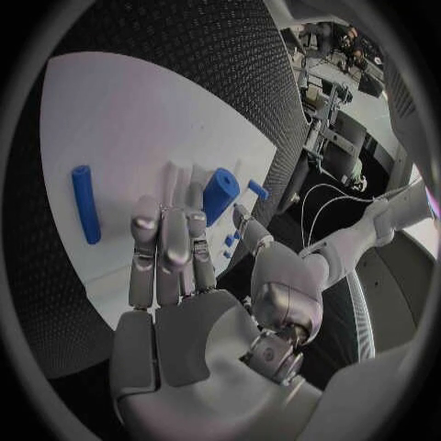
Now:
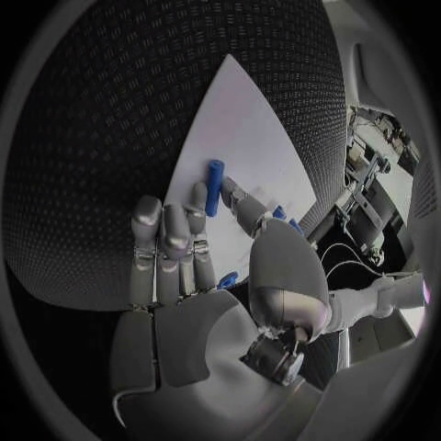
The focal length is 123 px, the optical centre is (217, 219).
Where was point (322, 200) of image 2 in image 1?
[285, 147]
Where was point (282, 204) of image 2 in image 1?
[225, 169]
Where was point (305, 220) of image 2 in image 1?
[272, 175]
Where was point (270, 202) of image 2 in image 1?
[202, 174]
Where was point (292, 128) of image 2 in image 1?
[186, 64]
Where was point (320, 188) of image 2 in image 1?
[277, 133]
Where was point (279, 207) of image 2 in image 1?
[214, 174]
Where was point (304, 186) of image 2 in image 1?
[249, 135]
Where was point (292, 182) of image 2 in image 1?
[226, 135]
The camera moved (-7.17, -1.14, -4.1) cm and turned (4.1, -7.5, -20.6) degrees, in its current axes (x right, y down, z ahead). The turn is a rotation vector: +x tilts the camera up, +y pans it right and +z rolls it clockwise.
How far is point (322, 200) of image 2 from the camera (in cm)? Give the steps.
Same point in image 1: (285, 147)
Lens distortion: too large to triangulate
Depth by eye ~ 34.0 cm
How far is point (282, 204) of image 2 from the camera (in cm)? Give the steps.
Same point in image 1: (225, 169)
Lens distortion: too large to triangulate
Depth by eye ~ 21.2 cm
